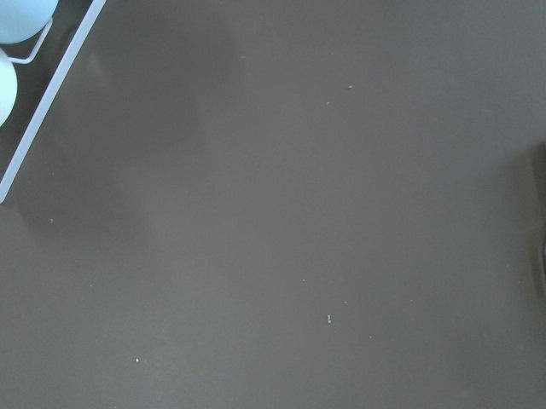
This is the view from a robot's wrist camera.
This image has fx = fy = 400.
camera to the point at 443,147 distance pls
[centimetres] No need to be exact. Format: JSON Answer: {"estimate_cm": 33}
camera to the point at 246,147 distance pls
[centimetres] No need to be exact. Format: JSON Answer: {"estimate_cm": 33}
camera to the point at 82,119 distance pls
[centimetres] No need to be exact. Format: JSON Answer: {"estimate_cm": 33}
camera to the point at 537,61 distance pls
[centimetres] No need to be exact. Format: JSON Answer: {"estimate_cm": 31}
camera to the point at 298,208 distance pls
[centimetres] No need to be exact. Format: JSON Answer: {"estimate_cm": 34}
camera to the point at 107,351 distance pls
[centimetres] No need to be exact. Format: JSON Answer: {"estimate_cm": 38}
